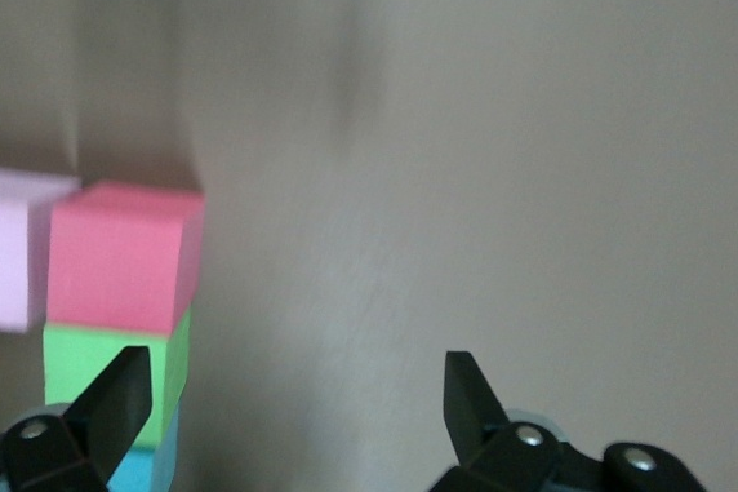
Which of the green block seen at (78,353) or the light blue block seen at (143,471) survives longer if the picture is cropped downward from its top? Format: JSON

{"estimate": "the light blue block"}

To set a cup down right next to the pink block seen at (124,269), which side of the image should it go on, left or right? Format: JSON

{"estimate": "left"}

